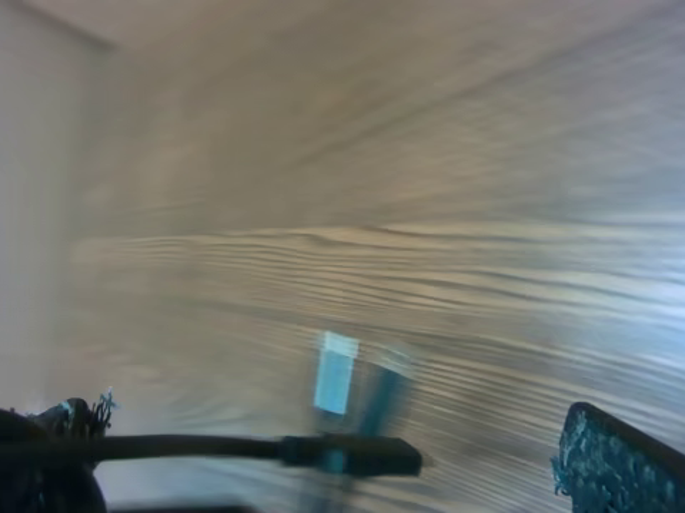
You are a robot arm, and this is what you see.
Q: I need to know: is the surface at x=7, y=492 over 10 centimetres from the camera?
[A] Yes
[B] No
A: [B]
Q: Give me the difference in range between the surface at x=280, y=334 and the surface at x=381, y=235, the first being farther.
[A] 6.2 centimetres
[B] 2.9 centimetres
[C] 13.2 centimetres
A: [A]
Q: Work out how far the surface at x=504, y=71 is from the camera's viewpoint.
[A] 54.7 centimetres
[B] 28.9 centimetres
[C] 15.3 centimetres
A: [B]
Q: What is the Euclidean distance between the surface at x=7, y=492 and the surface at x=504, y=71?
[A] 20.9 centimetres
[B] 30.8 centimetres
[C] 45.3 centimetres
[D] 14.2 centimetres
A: [B]
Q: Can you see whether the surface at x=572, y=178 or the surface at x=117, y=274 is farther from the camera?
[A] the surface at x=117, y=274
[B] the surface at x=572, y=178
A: [A]
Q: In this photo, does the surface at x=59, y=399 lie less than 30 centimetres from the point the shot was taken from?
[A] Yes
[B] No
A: [B]
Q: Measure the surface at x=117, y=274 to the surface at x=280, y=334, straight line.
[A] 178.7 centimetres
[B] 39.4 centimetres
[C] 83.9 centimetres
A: [B]
